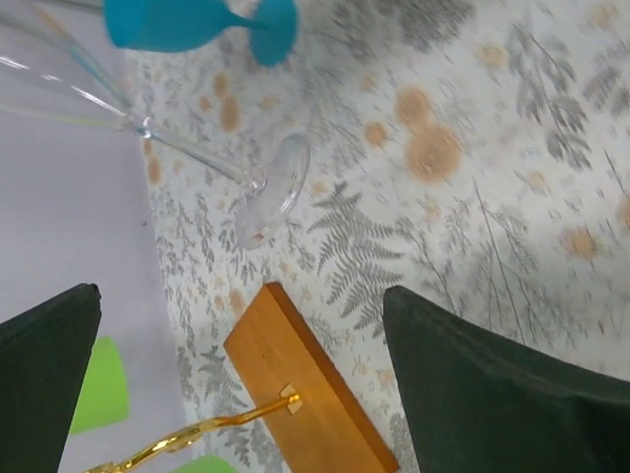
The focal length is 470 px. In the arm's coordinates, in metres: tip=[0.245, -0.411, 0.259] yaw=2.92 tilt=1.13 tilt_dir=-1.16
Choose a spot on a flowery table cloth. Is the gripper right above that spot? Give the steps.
Flowery table cloth: pixel (456, 80)
Where the gripper would land: (541, 249)
Error right in the picture ≈ -0.058 m
Error up in the picture ≈ 0.120 m
Picture right, in the arm's axes = (cos(yaw), sin(yaw)) = (cos(2.92), sin(2.92)) = (-0.976, 0.220)
Picture up, in the arm's axes = (-sin(yaw), cos(yaw)) = (-0.220, -0.976)
Move = error right × picture right + error up × picture up = -0.058 × (-0.976, 0.220) + 0.120 × (-0.220, -0.976) = (0.030, -0.130) m
Target = tip + move = (0.245, -0.411) + (0.030, -0.130) = (0.275, -0.541) m
Distance to move = √(0.030² + (-0.130)²) = 0.133 m
Lined up (within 0.02 m)? 0.133 ≥ 0.02, so no
